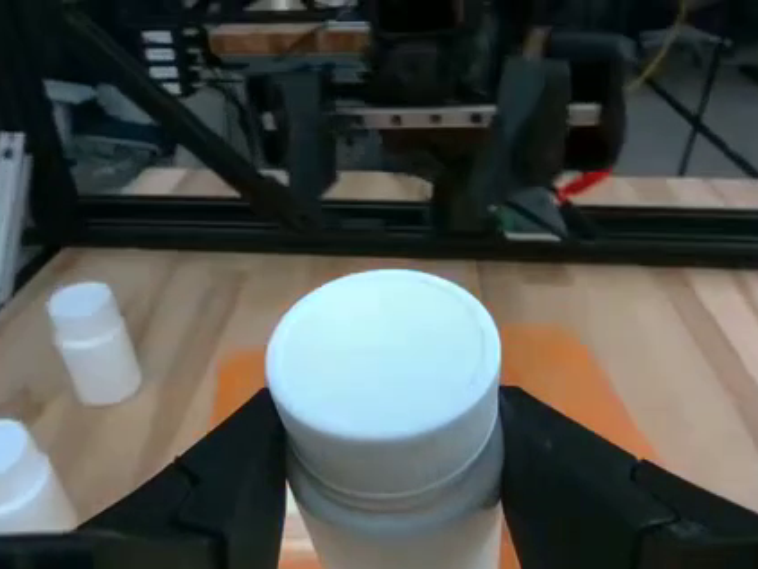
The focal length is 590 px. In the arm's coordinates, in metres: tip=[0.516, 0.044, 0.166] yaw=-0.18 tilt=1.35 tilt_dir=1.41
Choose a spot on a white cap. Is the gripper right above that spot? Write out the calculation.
White cap: at (383, 356)
Where the gripper would land: (401, 419)
Error right in the picture: about -0.002 m
Error up in the picture: about 0.002 m
Picture right, in the arm's axes = (cos(yaw), sin(yaw)) = (cos(-0.18), sin(-0.18)) = (0.984, -0.179)
Picture up, in the arm's axes = (-sin(yaw), cos(yaw)) = (0.179, 0.984)
Move = error right * picture right + error up * picture up = -0.002 * (0.984, -0.179) + 0.002 * (0.179, 0.984) = (-0.002, 0.002) m
Target = tip + move = (0.516, 0.044) + (-0.002, 0.002) = (0.514, 0.046) m
Length of the move = sqrt((-0.002)^2 + 0.002^2) = 0.003 m
Lined up (within 0.02 m)? 0.003 < 0.02, so yes
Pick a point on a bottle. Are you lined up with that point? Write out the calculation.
Bottle: at (92, 338)
Where the gripper would land: (401, 419)
Error right in the picture: about -0.165 m
Error up in the picture: about 0.195 m
Picture right, in the arm's axes = (cos(yaw), sin(yaw)) = (cos(-0.18), sin(-0.18)) = (0.984, -0.179)
Picture up, in the arm's axes = (-sin(yaw), cos(yaw)) = (0.179, 0.984)
Move = error right * picture right + error up * picture up = -0.165 * (0.984, -0.179) + 0.195 * (0.179, 0.984) = (-0.127, 0.221) m
Target = tip + move = (0.516, 0.044) + (-0.127, 0.221) = (0.389, 0.265) m
Length of the move = sqrt((-0.127)^2 + 0.221^2) = 0.255 m
Lined up (within 0.02 m)? 0.255 >= 0.02, so no
